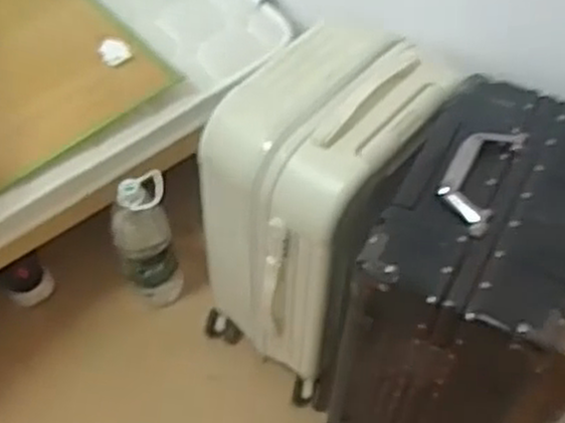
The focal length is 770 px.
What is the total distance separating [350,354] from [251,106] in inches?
15.58

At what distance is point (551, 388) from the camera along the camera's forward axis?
1367mm

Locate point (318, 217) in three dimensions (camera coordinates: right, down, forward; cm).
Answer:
(4.9, 0.8, 106.0)

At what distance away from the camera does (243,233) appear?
123.8 centimetres

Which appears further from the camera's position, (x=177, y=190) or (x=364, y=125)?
(x=177, y=190)

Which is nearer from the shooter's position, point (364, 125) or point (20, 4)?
point (364, 125)

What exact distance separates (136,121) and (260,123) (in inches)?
15.06

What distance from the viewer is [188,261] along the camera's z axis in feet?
5.34

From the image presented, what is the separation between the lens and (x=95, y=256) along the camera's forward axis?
165.6cm

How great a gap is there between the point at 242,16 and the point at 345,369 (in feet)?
2.71

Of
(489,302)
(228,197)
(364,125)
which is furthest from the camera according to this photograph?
(228,197)

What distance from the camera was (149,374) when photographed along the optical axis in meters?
1.60

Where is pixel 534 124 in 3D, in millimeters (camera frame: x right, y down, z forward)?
(336, -116, 1042)

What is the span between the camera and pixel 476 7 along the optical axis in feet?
4.66

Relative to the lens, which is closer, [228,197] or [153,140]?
[228,197]

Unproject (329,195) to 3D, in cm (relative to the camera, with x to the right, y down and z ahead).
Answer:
(6.4, -2.2, 105.6)

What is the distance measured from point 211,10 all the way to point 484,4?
0.55 meters

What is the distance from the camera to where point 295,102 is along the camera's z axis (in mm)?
1180

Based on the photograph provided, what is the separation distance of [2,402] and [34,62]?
68.9 cm

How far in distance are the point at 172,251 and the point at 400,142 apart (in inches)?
26.47

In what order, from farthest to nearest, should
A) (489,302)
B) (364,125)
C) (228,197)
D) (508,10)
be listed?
(508,10) → (228,197) → (364,125) → (489,302)

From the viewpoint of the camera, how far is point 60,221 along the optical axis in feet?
4.65

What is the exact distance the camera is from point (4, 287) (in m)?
1.61
